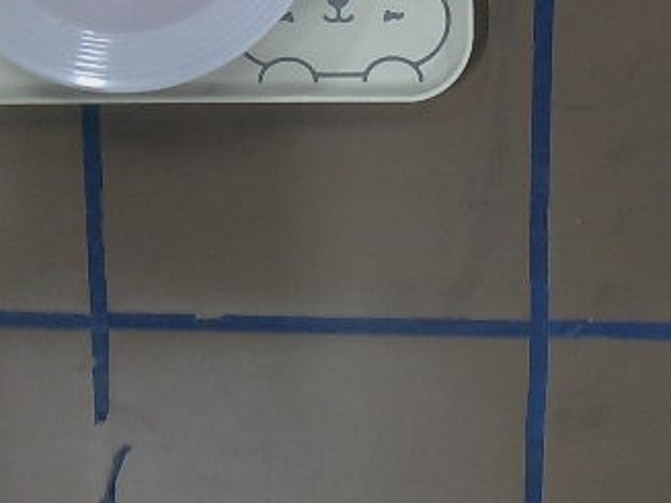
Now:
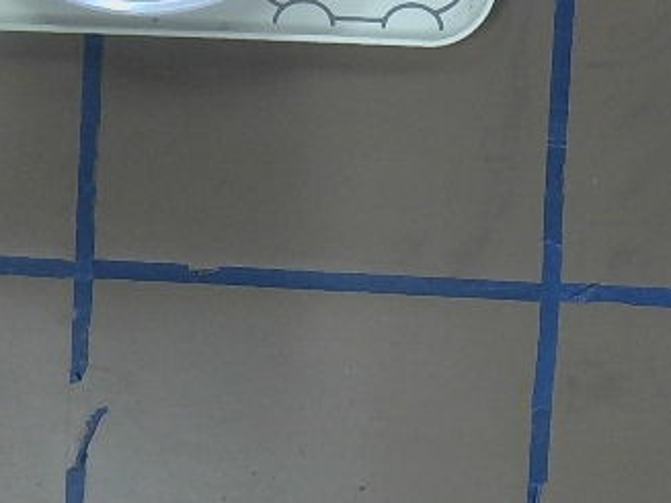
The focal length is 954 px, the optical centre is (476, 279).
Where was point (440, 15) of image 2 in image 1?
[419, 67]
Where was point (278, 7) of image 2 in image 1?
[262, 66]
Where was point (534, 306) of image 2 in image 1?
[524, 343]
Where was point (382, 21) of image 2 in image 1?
[364, 75]
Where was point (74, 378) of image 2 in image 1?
[98, 420]
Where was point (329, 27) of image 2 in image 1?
[312, 85]
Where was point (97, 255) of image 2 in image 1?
[110, 308]
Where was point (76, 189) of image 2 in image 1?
[86, 249]
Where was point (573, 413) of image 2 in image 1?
[564, 442]
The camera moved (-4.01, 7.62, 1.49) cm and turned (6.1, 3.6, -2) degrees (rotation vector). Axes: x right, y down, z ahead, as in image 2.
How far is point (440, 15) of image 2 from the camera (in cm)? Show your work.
Match in image 1: (419, 67)
Lens distortion: small
With the camera's turn undone = (419, 67) rotated by (-6.1, -3.6, 2) degrees = (366, 168)
Disparity in y = 168 − 15 = 153 px
Pixels from centre = 168 − 279 = -111 px
Depth = (focal length × move down − pixels from centre × move ahead) / disparity = (954 × 7.62 − (-111) × 1.49) / 153 = (7269.48 − (-165.39)) / 153 = 7434.87 / 153 = 48.6 cm
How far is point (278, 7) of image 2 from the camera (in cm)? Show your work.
Match in image 1: (262, 66)
Lens distortion: small
With the camera's turn undone = (262, 66) rotated by (-6.1, -3.6, 2) degrees = (208, 160)
Disparity in y = 160 − 7 = 153 px
Pixels from centre = 160 − 279 = -119 px
Depth = (focal length × move down − pixels from centre × move ahead) / disparity = (954 × 7.62 − (-119) × 1.49) / 153 = (7269.48 − (-177.31)) / 153 = 7446.79 / 153 = 48.7 cm
